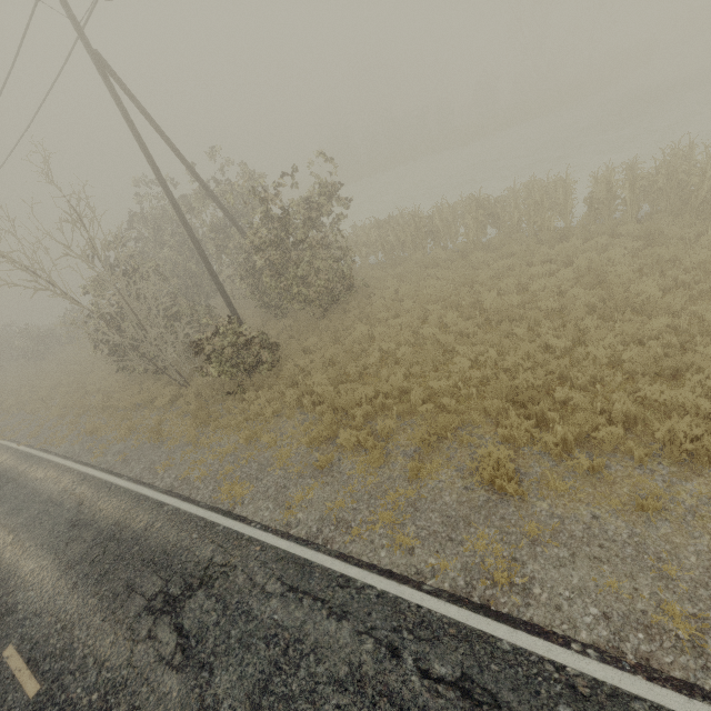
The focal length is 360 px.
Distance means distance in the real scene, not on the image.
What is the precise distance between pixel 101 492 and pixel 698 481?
13892 millimetres

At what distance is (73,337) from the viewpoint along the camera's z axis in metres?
28.8

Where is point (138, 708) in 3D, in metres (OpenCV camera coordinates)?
(-3.31, 5.38, 5.42)

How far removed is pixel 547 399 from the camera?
24.1 ft

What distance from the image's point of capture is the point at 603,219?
1293cm

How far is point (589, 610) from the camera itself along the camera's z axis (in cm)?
462

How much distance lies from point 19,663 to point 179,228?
17.5 m

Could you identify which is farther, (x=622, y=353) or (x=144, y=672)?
(x=622, y=353)

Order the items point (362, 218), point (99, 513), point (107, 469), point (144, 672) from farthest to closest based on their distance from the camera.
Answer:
point (362, 218)
point (107, 469)
point (99, 513)
point (144, 672)

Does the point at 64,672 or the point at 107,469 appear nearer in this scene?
the point at 64,672

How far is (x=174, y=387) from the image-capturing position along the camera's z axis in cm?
1446

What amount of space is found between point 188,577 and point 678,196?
17084 mm

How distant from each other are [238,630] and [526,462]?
574 cm

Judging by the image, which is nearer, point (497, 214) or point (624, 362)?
point (624, 362)

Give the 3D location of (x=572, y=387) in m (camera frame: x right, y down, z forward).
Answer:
(4.78, 0.70, 7.82)

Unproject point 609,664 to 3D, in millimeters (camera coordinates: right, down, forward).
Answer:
(2923, 3563, 4094)

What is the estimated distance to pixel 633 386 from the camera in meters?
6.95

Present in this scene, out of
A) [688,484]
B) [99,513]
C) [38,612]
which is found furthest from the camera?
[99,513]

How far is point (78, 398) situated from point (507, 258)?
21177 millimetres

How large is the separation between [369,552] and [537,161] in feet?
86.8

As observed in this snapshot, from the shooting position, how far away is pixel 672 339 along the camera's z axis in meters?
7.52
